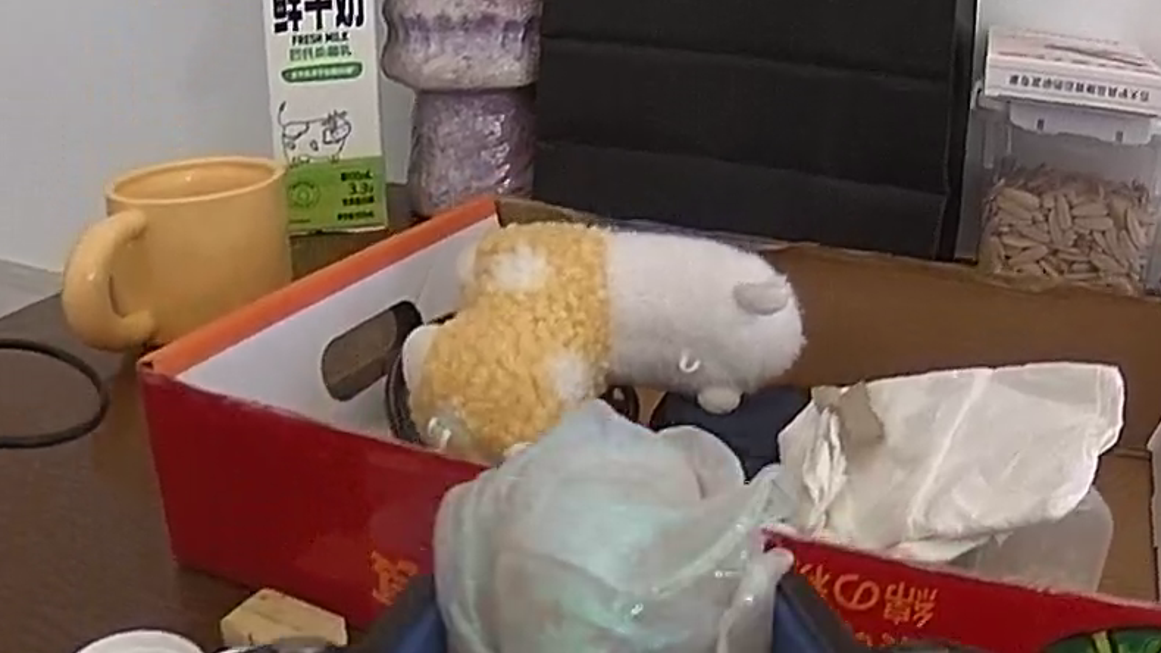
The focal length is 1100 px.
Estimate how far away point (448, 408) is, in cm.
32.8
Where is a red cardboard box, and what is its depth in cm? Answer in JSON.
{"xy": [285, 484], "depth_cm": 29.8}
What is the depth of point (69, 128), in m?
1.022
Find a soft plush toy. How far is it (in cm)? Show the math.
Position in the image: (572, 311)
Endpoints: (403, 365), (788, 282)
Size in the image = √((788 - 403)² + (365 - 282)²) = 394 px
Actual size ≈ 12.6 cm
Distance = focal length × actual size / size in the image = 1100 × 12.6 / 394 = 35.2 cm
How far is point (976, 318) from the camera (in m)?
0.427
